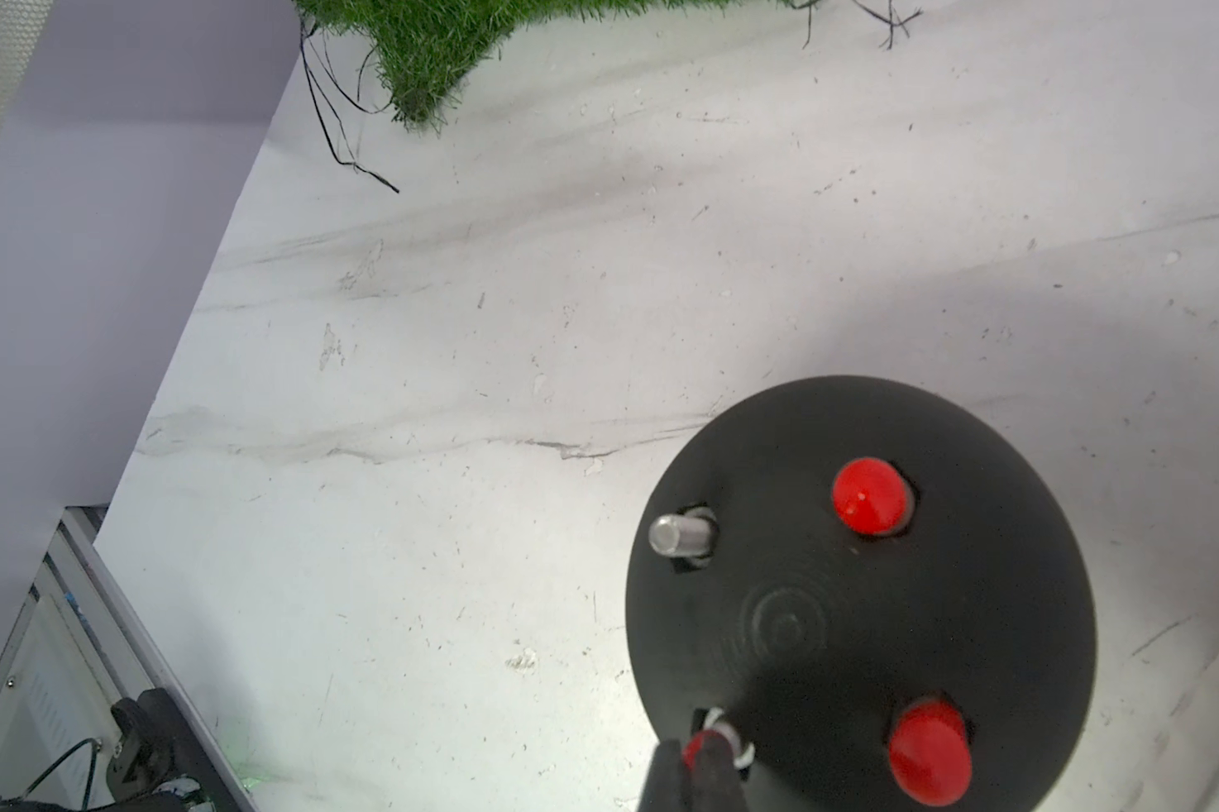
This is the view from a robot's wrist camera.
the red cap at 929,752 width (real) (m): 0.012
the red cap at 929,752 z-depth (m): 0.087
